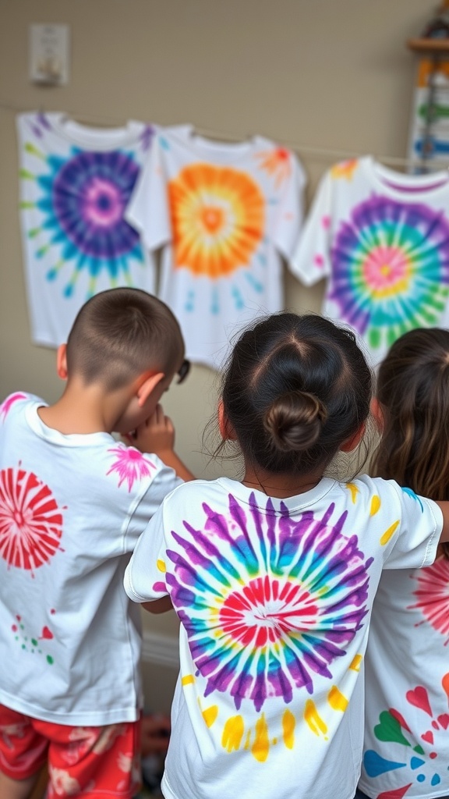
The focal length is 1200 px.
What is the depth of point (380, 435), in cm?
143.0
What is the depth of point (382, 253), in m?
2.068
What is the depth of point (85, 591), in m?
1.442
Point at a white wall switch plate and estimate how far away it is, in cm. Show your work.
Location: (49, 54)
Edges: (48, 25), (51, 85)
Size in pixels = sqrt((51 - 48)**2 + (85 - 25)**2) = 60 px
True size ~ 11.2 cm
Depth = focal length * true size / size in pixels = 1200 * 11.2 / 60 = 224.0 cm
